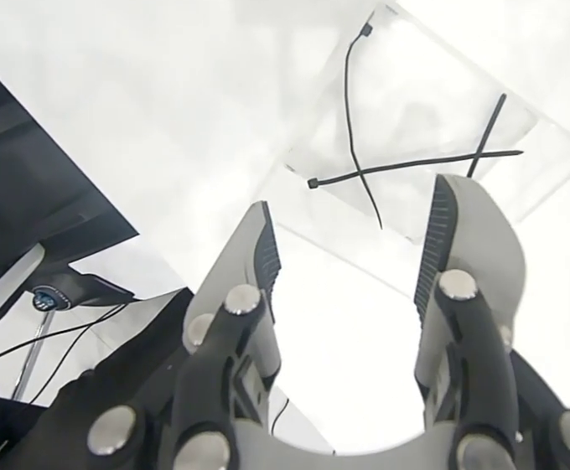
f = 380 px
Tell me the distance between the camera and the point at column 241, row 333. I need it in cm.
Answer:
approximately 8.4 cm
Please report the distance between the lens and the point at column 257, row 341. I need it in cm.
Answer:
approximately 8.6 cm
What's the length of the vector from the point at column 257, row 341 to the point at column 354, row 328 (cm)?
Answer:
approximately 16.7 cm
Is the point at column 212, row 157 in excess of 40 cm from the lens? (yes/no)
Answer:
no
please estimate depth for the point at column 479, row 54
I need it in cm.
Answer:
approximately 13.6 cm
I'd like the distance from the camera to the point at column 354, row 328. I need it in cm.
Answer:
approximately 24.1 cm
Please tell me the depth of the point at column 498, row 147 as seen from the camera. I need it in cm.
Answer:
approximately 15.5 cm
